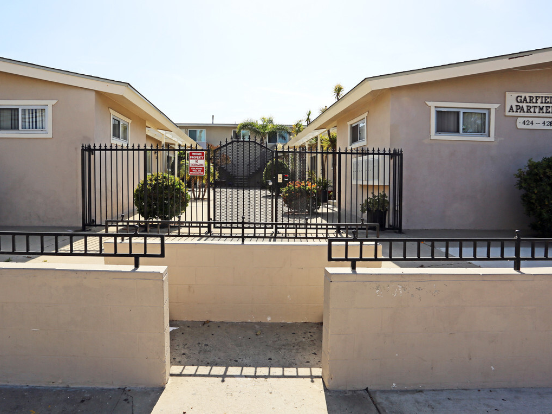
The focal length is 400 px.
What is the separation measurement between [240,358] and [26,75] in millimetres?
8177

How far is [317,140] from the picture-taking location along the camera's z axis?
834 inches

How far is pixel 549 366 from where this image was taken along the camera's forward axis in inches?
141

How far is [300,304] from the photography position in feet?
16.3

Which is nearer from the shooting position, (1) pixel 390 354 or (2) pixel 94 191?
(1) pixel 390 354

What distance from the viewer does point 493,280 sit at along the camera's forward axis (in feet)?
11.4

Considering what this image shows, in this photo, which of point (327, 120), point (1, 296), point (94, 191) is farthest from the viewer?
point (327, 120)

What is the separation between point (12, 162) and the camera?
28.7ft

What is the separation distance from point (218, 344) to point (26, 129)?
752 centimetres

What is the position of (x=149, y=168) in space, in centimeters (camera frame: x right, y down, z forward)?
(-508, -153, 1562)

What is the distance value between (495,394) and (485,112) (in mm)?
7755

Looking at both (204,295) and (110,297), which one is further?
(204,295)

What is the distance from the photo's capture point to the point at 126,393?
3227 mm

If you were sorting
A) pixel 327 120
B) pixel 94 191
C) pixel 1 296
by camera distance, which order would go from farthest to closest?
pixel 327 120, pixel 94 191, pixel 1 296

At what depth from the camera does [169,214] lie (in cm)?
837

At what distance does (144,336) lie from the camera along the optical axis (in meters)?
3.26

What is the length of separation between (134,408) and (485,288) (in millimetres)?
3033

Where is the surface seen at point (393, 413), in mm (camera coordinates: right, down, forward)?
(890, 1580, 3086)

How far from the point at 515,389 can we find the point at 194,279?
3.43 m

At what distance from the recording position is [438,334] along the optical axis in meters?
3.45

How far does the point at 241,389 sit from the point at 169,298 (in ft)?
6.32

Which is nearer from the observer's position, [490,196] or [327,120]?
[490,196]

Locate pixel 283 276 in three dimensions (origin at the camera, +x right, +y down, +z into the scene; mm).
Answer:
(82, 860, 4914)
